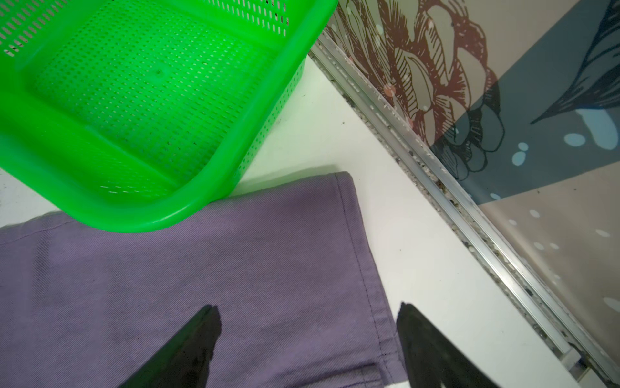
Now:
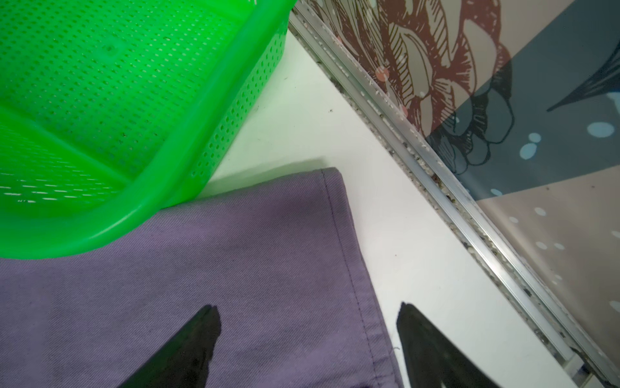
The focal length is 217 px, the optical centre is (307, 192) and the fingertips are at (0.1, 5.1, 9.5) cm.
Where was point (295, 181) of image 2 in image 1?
[312, 183]
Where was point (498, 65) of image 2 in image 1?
[488, 85]
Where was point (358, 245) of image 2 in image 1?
[366, 238]
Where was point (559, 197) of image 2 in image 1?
[549, 199]
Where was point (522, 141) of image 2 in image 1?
[513, 149]
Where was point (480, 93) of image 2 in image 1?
[475, 108]
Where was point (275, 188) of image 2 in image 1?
[295, 188]
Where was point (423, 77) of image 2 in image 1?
[426, 93]
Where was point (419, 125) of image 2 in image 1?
[424, 136]
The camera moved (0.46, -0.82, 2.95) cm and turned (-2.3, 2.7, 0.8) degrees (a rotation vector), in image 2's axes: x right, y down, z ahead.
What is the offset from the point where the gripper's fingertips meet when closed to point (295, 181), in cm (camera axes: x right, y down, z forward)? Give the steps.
In image 1: (312, 183)
Lens distortion: small
Corrected for the turn = (312, 183) rotated by (2.3, -2.7, -0.8) degrees = (302, 174)
Shift in x = 302 - 295 = 7 px, too small to triangulate
Depth by eye ~ 17.5 cm
Right of the camera = (x - centre x) * depth / focal length = (295 - 307) * 17.5 / 217 = -1.0 cm
Down from the camera = (y - centre y) * depth / focal length = (181 - 192) * 17.5 / 217 = -0.9 cm
Offset = (right, down, depth) - fingertips = (-1.0, -0.9, 17.5) - (0.1, 5.1, 9.5) = (-1.1, -6.0, 8.0) cm
Is that point where the fingertips would close? no
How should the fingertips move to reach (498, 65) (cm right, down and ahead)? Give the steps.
In image 1: (488, 85)
Lens distortion: small
Corrected for the turn = (488, 85) rotated by (2.3, -2.7, -0.8) degrees = (473, 76)
Shift in x = 473 - 498 = -25 px
Pixels from centre = 473 - 307 = 166 px
Depth = (focal length * move right - pixels from centre * move ahead) / shift = (217 * 0.46 - 166 * 2.95) / (-25) = (99.82 - 489.7) / (-25) = -389.88 / (-25) = 15.6 cm
Right of the camera ~ 13.8 cm
Down from the camera ~ -8.5 cm
Offset = (right, down, depth) - fingertips = (13.8, -8.5, 15.6) - (0.1, 5.1, 9.5) = (13.7, -13.6, 6.1) cm
Is that point where the fingertips would close? no
